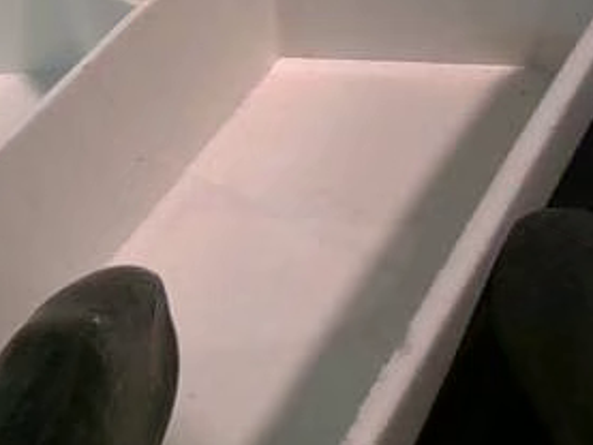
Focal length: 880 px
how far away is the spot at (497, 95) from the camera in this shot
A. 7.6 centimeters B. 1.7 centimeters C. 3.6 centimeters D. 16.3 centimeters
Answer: D.
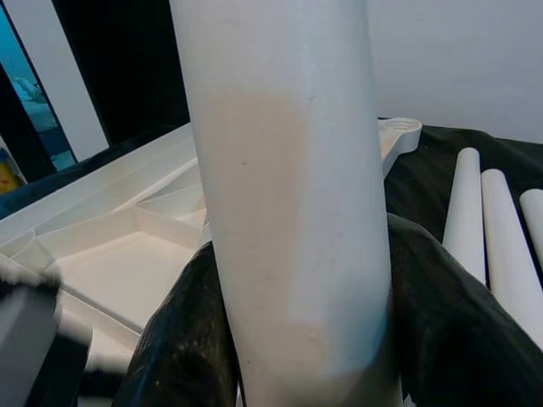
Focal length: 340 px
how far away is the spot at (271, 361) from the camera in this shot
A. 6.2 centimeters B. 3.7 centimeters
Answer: A.
